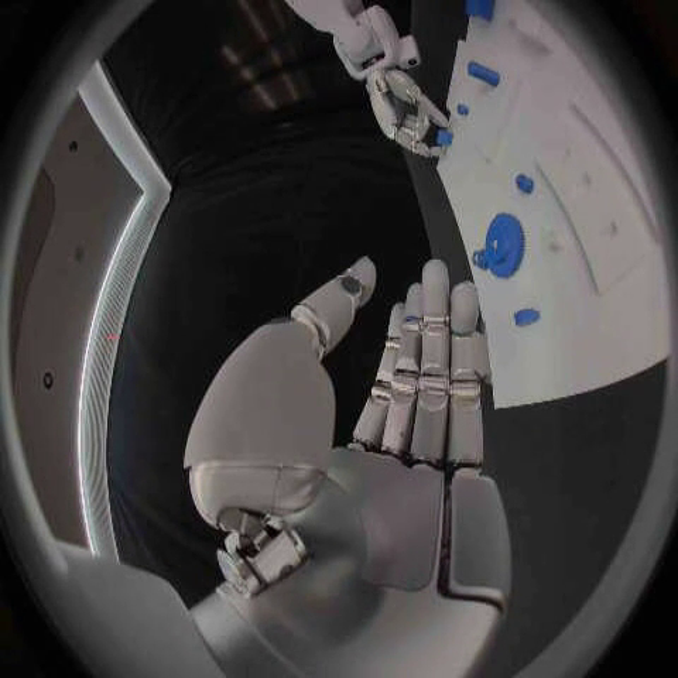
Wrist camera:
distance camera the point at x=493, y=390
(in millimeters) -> Approximately 214 mm.
